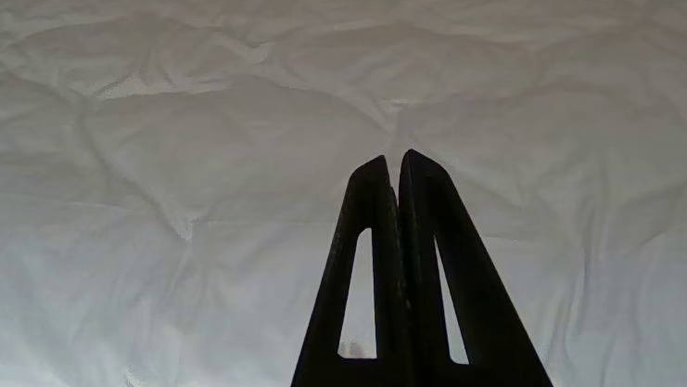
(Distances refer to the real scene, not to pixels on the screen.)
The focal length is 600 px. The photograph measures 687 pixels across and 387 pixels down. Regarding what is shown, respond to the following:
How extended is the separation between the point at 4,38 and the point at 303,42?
0.346 metres

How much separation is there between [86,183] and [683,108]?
545 mm

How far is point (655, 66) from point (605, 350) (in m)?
0.367

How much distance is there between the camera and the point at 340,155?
0.525 m

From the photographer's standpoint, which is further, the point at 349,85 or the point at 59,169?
the point at 349,85

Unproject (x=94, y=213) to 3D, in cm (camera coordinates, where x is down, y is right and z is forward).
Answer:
(1.6, -19.7, 47.9)

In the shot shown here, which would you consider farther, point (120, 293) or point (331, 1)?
point (331, 1)

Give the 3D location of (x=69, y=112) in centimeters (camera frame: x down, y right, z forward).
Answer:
(-7.8, -26.2, 58.2)

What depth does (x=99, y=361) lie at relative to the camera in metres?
0.404

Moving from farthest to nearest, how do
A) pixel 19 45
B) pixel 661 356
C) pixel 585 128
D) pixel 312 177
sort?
pixel 19 45
pixel 585 128
pixel 312 177
pixel 661 356

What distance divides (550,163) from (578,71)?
163mm

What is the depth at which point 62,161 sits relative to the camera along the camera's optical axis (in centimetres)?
52.6

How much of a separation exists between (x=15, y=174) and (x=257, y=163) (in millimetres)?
206

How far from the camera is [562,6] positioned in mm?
737

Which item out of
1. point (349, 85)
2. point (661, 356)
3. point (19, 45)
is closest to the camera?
point (661, 356)

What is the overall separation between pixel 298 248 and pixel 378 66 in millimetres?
271

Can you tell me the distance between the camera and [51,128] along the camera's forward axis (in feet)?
1.849

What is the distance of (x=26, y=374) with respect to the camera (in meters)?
0.403

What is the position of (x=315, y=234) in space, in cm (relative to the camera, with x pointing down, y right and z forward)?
(3.1, -2.0, 45.3)

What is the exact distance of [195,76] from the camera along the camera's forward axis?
628mm

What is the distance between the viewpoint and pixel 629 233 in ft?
1.490

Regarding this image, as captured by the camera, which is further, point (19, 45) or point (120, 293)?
point (19, 45)

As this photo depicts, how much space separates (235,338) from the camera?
1.325ft
